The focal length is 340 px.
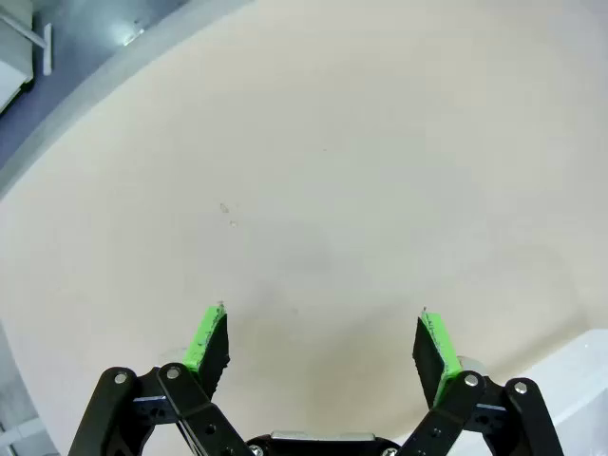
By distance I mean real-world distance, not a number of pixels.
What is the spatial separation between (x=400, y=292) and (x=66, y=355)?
1.018 feet

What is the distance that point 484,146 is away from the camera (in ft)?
0.758

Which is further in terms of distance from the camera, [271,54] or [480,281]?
[271,54]

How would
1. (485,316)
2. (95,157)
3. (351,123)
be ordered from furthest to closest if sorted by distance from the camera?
(95,157), (351,123), (485,316)

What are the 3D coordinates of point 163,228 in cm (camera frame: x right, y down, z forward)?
(-11.2, -0.4, 26.2)

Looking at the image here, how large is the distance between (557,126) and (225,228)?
284 mm

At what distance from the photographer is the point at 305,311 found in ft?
0.783

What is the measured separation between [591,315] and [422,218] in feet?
0.562

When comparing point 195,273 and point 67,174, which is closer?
point 195,273

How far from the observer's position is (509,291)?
218mm

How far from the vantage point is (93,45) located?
1256 millimetres

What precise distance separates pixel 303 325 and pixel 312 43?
0.226 metres

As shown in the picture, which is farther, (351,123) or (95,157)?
(95,157)

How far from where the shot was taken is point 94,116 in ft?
0.946

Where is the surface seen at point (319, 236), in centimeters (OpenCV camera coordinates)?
(1.1, 0.2, 24.3)

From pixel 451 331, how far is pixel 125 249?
265 millimetres

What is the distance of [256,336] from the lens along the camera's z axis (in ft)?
0.795

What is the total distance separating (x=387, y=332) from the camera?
0.229 meters

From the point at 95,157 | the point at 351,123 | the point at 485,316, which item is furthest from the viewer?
the point at 95,157

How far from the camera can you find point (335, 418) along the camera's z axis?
0.228 meters

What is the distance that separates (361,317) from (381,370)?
0.041m

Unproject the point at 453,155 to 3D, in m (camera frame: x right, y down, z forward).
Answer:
(0.110, -0.057, 0.234)

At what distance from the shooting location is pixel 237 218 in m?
0.253
